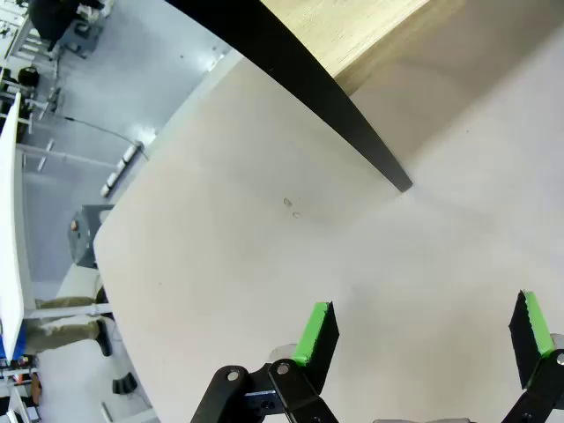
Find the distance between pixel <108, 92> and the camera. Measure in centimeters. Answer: It's roughly 150.2 centimeters from the lens.
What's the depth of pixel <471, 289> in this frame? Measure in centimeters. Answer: The camera is 22.2 centimeters from pixel <471, 289>.
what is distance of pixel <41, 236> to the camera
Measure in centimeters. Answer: Around 166.2 centimeters.
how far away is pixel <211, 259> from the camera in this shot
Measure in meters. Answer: 0.321 meters, roughly.
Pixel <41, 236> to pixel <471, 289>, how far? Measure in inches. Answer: My estimate is 90.0 inches.
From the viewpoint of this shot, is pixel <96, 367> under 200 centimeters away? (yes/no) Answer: yes
